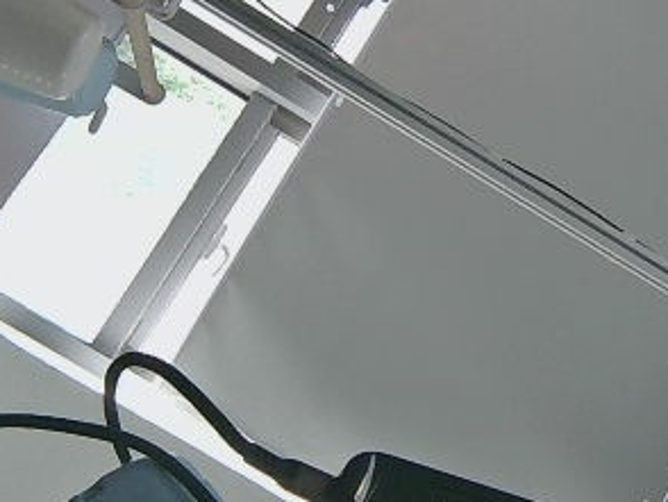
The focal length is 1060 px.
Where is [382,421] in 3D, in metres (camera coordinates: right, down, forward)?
(0.115, 0.399, 2.485)

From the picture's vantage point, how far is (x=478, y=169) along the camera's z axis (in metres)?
1.37

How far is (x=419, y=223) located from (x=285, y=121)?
50.8cm

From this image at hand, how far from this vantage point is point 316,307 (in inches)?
98.99

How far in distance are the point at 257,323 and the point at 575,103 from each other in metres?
1.00

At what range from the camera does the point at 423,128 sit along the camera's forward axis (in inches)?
53.68

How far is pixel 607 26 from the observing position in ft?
8.96

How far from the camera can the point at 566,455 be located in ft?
8.27

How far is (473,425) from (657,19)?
46.46 inches

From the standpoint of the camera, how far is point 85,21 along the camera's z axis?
63.0 cm

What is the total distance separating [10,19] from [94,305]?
2147mm

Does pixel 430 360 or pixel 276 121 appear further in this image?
pixel 276 121

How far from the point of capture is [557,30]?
107.14 inches

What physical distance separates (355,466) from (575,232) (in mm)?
1065

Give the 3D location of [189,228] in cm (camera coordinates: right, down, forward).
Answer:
(-36.6, -5.9, 271.7)

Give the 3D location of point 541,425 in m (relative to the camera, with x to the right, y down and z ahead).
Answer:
(0.499, 0.420, 2.522)

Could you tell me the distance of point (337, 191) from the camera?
2563 millimetres

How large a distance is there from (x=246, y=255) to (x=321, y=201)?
22.3 cm

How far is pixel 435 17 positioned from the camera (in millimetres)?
2703

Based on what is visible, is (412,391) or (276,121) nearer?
(412,391)
